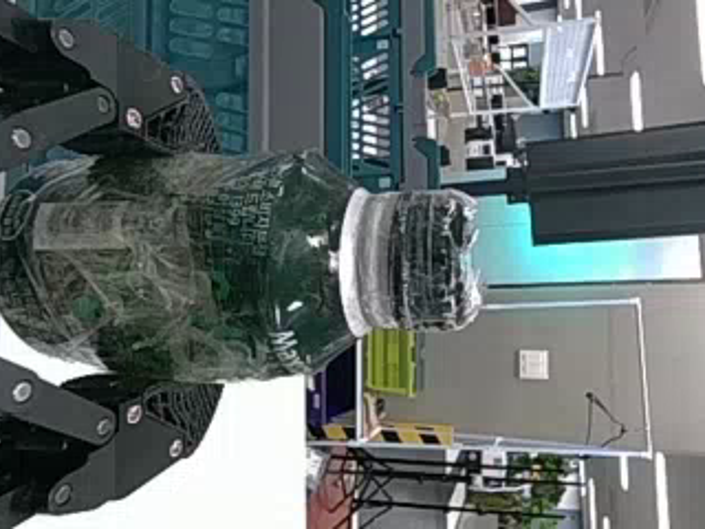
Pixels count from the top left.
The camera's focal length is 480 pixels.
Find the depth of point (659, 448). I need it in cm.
181.1 centimeters or so.

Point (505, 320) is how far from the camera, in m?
2.098 meters from the camera.

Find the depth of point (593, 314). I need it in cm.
About 196.8 centimeters from the camera.

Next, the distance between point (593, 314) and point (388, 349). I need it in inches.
Around 35.3 inches, point to point.

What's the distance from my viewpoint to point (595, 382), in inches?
It's about 76.0 inches away.

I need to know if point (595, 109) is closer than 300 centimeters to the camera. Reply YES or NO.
NO.

